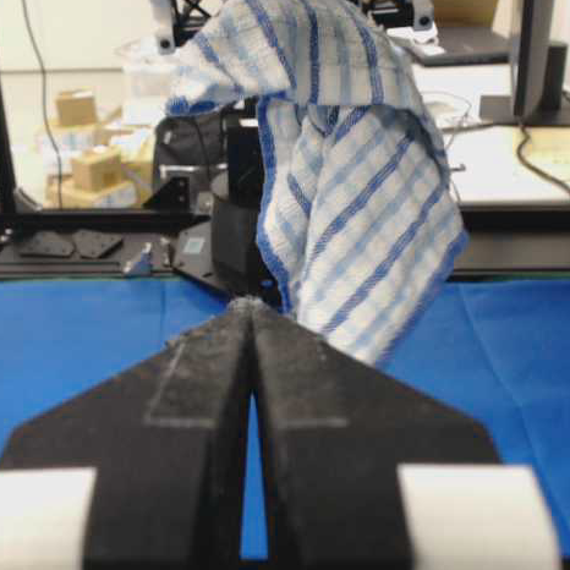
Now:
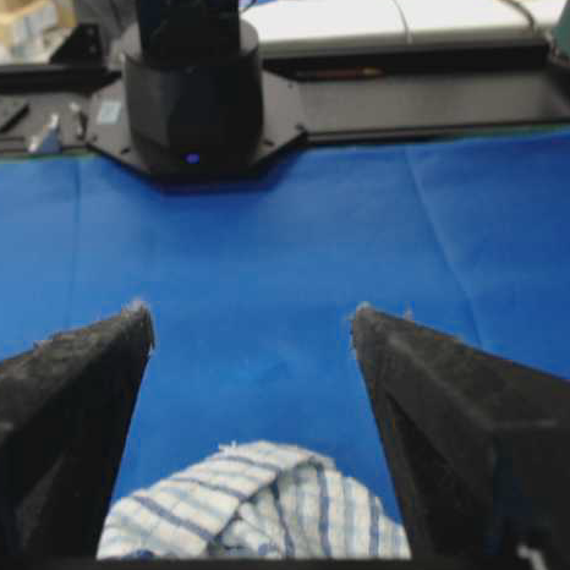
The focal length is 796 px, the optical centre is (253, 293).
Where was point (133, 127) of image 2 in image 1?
[215, 258]
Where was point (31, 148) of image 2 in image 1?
[125, 270]
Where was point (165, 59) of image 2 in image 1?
[249, 197]
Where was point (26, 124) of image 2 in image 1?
[120, 254]
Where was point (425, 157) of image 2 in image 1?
[477, 293]
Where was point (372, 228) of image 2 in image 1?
[429, 347]
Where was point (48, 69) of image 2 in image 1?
[141, 212]
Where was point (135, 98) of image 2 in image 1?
[219, 232]
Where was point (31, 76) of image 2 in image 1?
[126, 218]
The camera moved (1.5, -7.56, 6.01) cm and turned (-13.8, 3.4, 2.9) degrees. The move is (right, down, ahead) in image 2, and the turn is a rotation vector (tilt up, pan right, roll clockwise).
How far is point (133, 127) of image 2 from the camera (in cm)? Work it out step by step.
Same point in image 1: (215, 258)
Lens distortion: small
Corrected for the turn = (215, 258) rotated by (13.8, -3.4, -2.9) degrees = (158, 63)
Shift in y = 63 - 127 = -64 px
Pixels from centre = 63 - 293 = -230 px
Depth = (focal length * move down - pixels from centre * move ahead) / shift = (796 * (-7.56) - (-230) * 6.01) / (-64) = (-6017.76 - (-1382.3)) / (-64) = -4635.46 / (-64) = 72.4 cm
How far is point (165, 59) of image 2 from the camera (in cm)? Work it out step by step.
Same point in image 1: (249, 197)
Lens distortion: small
Corrected for the turn = (249, 197) rotated by (13.8, -3.4, -2.9) degrees = (190, -6)
Shift in y = -6 - 59 = -65 px
Pixels from centre = -6 - 293 = -299 px
Depth = (focal length * move down - pixels from centre * move ahead) / shift = (796 * (-7.56) - (-299) * 6.01) / (-65) = (-6017.76 - (-1796.99)) / (-65) = -4220.77 / (-65) = 64.9 cm
